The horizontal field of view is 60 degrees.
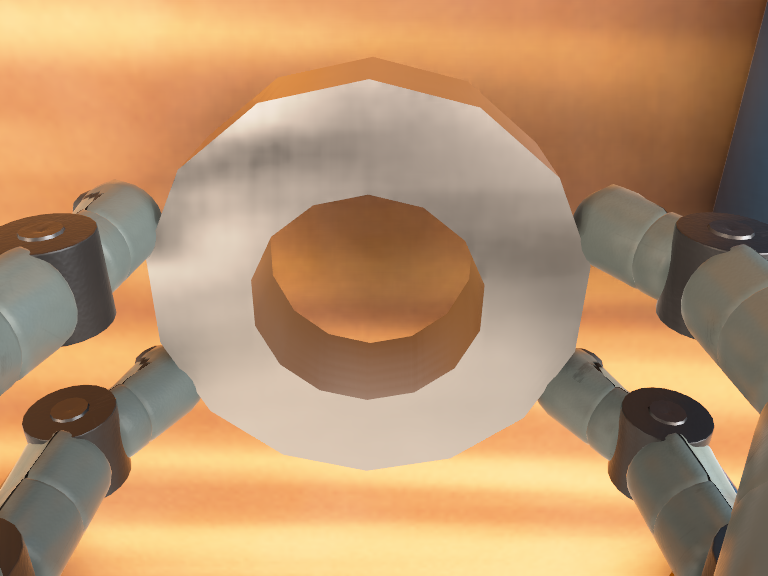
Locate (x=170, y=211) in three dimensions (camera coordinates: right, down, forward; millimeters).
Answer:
(-39, -14, 120)

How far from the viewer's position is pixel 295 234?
0.181 metres

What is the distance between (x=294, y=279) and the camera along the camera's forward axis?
0.616 ft

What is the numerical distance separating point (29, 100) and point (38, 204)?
0.091 ft

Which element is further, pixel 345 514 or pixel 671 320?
pixel 345 514

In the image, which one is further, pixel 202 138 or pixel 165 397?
pixel 202 138

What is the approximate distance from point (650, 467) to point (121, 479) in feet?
0.318

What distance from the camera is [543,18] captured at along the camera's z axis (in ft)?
0.507

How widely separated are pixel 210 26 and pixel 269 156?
60 mm

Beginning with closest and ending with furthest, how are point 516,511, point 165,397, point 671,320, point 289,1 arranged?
point 671,320 → point 165,397 → point 289,1 → point 516,511

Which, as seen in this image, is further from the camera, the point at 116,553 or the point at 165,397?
the point at 116,553

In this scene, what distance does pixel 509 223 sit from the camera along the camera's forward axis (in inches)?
4.75

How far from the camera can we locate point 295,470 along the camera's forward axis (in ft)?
0.731

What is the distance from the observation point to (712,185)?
17.4 cm

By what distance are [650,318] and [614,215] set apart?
0.089 m

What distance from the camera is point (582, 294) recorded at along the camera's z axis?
127mm

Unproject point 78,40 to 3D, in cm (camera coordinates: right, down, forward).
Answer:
(-7.3, -5.9, 15.7)

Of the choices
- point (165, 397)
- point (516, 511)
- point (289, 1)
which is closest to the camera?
point (165, 397)

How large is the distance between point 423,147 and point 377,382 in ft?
0.181

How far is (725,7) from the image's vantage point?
153 mm

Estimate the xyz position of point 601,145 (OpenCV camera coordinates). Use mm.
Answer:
(56, -36, 169)

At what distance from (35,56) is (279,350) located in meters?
0.095

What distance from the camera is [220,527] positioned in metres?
0.236
